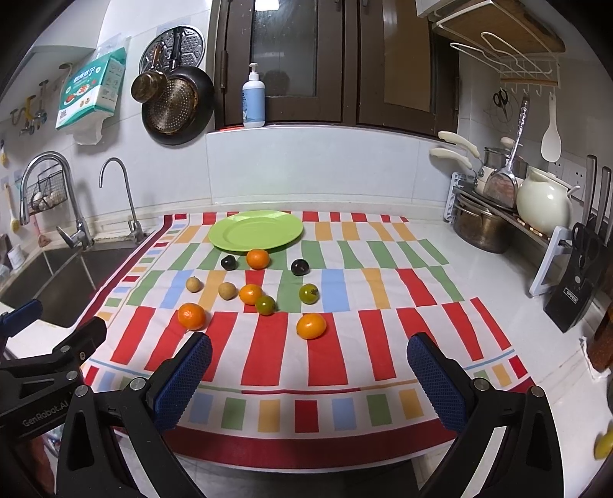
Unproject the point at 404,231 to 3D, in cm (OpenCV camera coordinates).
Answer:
(24.5, -8.1, 57.5)

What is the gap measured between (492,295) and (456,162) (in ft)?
1.499

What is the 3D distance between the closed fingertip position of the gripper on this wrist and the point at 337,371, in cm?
15.0

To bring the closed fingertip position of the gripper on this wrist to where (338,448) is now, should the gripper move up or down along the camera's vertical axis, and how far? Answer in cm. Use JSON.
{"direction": "down", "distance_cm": 13.5}

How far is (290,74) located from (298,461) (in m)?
0.791

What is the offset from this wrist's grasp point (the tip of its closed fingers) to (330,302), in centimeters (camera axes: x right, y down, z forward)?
(2.8, 2.3, 22.0)

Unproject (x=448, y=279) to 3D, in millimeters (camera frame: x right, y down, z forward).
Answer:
(265, 30, 397)

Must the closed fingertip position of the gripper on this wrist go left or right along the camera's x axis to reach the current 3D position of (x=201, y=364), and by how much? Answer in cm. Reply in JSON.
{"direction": "left", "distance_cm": 4.9}

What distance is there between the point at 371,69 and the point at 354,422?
784mm

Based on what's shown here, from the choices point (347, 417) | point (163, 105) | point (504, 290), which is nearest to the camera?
point (347, 417)

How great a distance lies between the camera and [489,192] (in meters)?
0.460

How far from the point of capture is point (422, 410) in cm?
19.5

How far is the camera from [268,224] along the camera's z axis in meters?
0.580

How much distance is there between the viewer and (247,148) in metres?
0.549

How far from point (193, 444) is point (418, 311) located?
1.127ft

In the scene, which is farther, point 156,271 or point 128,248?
point 128,248

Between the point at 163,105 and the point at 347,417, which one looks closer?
the point at 347,417

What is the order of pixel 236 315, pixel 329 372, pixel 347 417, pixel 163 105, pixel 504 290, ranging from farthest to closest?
pixel 163 105 → pixel 504 290 → pixel 236 315 → pixel 329 372 → pixel 347 417

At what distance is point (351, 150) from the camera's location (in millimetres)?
570

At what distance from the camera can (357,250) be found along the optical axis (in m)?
0.489

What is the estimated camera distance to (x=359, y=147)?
1.854 feet

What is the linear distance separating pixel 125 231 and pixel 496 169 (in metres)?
1.110

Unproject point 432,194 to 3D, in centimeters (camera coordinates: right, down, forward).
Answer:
(38.1, -21.4, 64.6)

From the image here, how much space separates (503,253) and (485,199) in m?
0.168

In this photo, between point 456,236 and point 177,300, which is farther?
point 456,236

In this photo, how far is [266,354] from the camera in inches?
10.47

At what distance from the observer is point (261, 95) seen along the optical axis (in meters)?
0.486
